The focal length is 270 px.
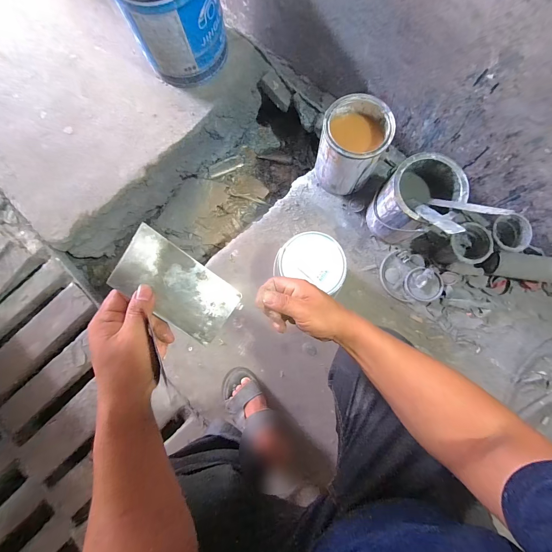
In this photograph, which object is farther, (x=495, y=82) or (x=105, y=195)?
(x=105, y=195)

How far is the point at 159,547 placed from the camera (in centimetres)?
25.6

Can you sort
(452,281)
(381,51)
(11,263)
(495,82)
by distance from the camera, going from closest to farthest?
1. (495,82)
2. (381,51)
3. (452,281)
4. (11,263)

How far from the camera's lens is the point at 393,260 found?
793mm

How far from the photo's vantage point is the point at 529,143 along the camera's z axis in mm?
573

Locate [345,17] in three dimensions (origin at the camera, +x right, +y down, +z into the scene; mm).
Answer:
(168, -624, 657)

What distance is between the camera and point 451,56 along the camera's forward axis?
550mm

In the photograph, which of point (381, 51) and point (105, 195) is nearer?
point (381, 51)

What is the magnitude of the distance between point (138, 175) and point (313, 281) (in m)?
0.70

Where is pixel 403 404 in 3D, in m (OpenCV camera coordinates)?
(0.155, 0.156, 0.330)

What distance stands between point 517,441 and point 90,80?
4.658 feet

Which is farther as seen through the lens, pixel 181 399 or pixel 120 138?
pixel 120 138

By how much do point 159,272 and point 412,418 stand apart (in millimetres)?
342

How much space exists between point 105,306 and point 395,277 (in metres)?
0.72

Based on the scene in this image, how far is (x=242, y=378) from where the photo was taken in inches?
29.07

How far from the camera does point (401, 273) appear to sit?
0.78 metres

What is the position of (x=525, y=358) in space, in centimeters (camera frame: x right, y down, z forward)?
(70.0, 23.1, 76.4)

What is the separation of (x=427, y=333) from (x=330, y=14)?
0.87 m

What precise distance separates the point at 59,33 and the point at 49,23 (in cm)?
5.8

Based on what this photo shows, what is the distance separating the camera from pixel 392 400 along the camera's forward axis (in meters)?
0.34

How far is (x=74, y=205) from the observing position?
2.929 feet

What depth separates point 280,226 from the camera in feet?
2.68

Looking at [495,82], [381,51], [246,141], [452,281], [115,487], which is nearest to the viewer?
[115,487]
